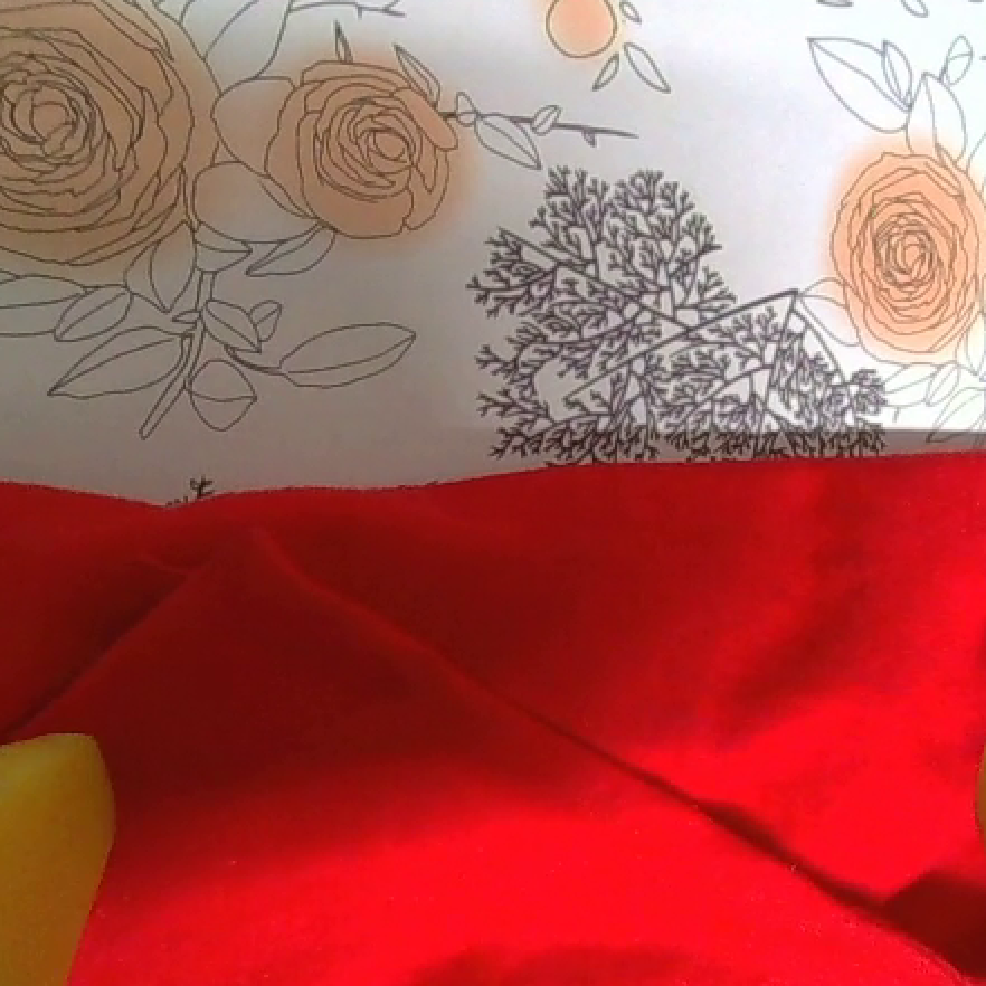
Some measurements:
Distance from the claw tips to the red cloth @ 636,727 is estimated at 0.032m.
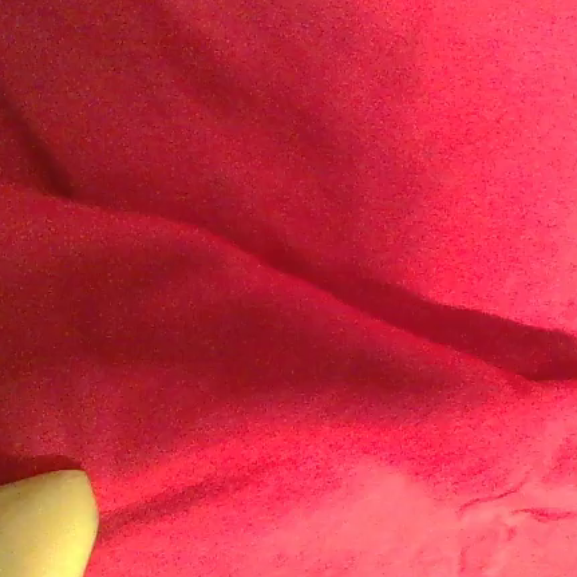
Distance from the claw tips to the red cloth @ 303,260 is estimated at 0.049m.
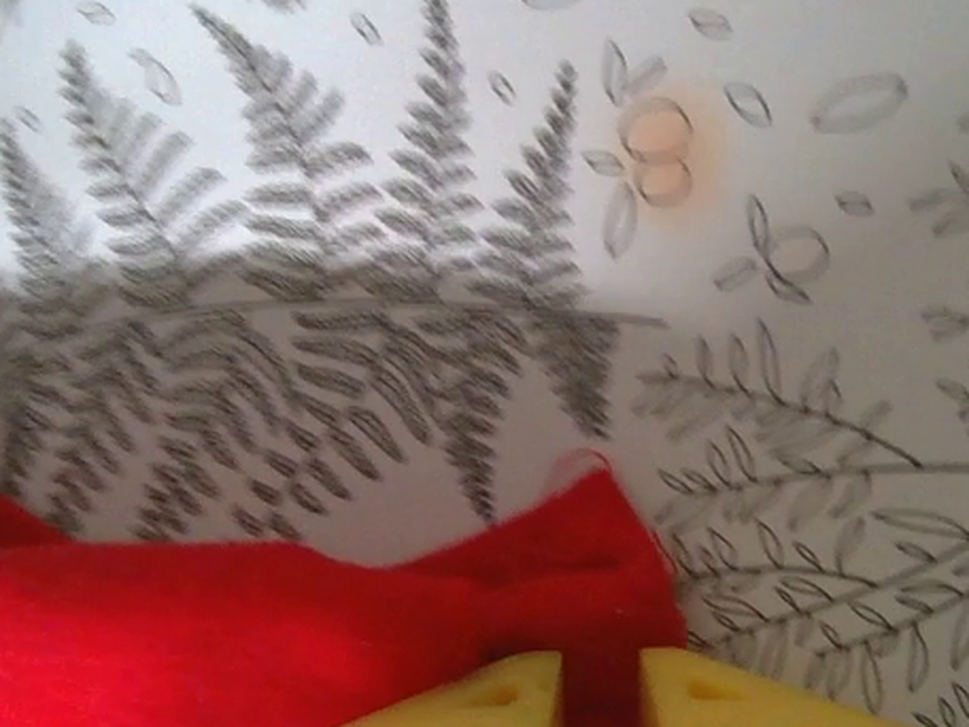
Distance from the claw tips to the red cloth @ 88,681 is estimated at 0.063m.
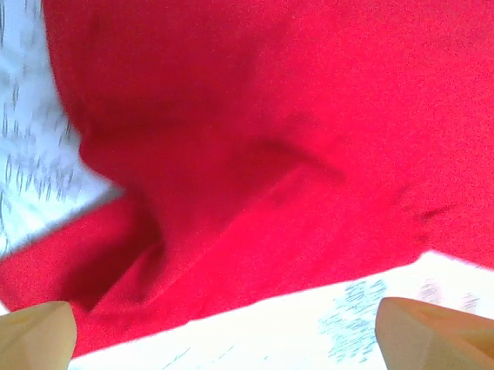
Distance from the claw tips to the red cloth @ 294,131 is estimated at 0.108m.
